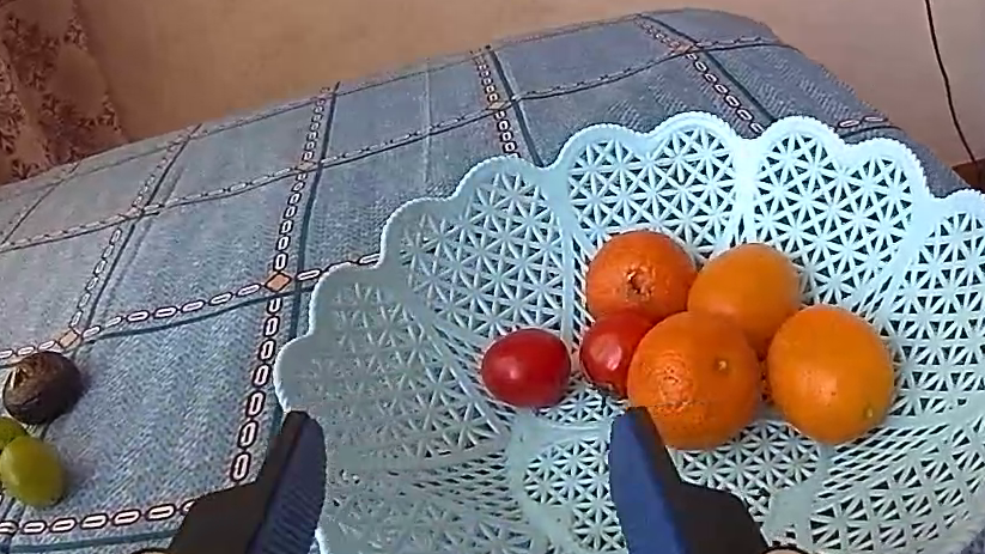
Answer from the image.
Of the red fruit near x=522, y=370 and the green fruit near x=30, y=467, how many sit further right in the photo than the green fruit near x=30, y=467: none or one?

one

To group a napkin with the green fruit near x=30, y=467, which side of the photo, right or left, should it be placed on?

left

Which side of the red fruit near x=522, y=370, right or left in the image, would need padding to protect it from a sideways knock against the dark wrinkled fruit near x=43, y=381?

left

